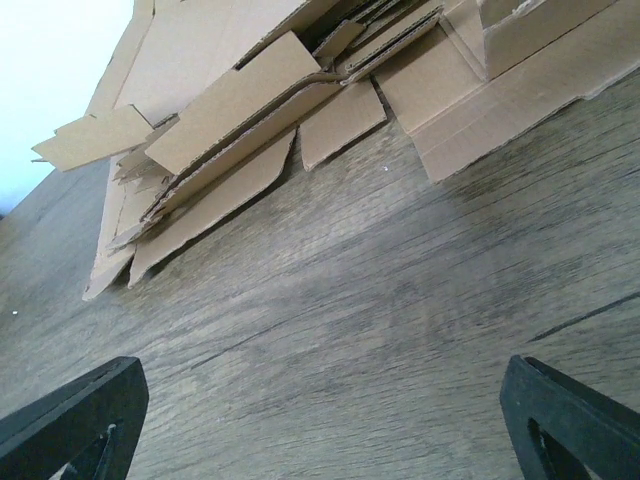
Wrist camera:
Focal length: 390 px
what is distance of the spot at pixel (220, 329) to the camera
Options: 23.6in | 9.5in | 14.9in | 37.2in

9.5in

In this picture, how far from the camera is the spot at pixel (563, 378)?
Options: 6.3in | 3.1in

3.1in

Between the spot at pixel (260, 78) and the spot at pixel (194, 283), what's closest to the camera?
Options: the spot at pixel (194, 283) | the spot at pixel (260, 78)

the spot at pixel (260, 78)

